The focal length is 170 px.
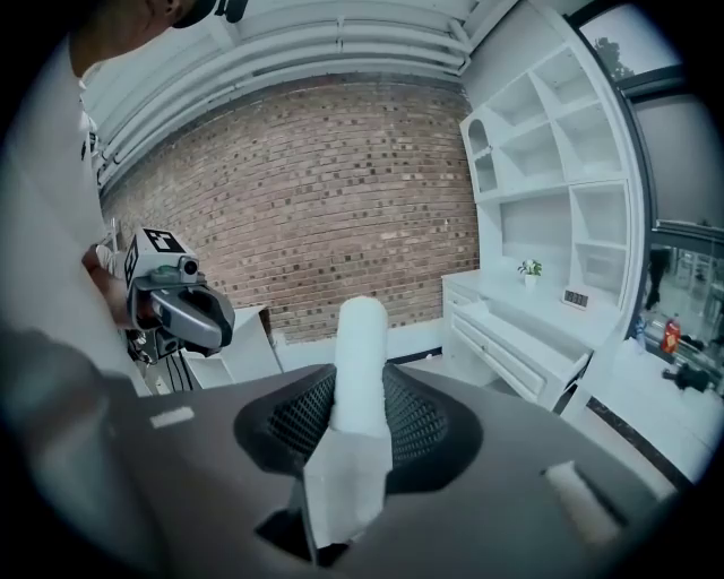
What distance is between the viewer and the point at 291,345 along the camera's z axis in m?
1.34

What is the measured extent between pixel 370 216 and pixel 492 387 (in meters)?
1.53

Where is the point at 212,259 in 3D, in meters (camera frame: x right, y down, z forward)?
(-1.198, -0.198, 1.099)

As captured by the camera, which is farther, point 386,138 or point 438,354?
point 438,354

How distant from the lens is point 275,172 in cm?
101.5

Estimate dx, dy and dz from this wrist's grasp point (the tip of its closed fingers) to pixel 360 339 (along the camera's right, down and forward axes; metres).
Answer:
(0.006, -0.017, 0.001)

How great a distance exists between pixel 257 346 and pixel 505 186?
1.93m

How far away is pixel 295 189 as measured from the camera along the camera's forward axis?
3.504 ft

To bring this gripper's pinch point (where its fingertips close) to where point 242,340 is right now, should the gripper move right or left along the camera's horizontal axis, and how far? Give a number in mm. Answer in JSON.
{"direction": "left", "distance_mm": 719}

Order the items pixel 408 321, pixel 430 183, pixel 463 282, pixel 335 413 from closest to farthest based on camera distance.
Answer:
1. pixel 335 413
2. pixel 463 282
3. pixel 430 183
4. pixel 408 321

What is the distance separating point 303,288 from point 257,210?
0.67 metres

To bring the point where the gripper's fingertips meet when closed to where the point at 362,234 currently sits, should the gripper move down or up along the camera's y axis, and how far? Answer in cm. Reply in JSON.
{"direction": "up", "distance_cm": 41.0}

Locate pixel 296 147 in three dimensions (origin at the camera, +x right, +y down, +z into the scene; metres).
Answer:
(-0.467, -0.981, 0.988)

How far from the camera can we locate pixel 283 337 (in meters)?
1.32

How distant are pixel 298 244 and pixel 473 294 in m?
1.18

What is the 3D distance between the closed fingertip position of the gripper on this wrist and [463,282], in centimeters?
112.4

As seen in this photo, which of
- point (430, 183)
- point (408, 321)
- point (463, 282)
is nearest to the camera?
point (463, 282)

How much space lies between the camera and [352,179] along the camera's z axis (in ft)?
3.59

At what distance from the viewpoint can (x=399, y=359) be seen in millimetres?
1414

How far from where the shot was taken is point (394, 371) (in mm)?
96

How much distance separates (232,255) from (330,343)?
1.05 meters

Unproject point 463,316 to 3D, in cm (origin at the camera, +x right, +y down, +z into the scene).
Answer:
(45.4, 14.3, 69.5)

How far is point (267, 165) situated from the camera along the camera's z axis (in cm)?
99.2

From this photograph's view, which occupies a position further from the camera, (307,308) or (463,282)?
(307,308)

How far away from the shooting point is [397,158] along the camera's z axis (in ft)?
3.55

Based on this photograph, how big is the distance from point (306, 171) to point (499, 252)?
1.62 meters

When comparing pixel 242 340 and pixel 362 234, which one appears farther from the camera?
pixel 362 234
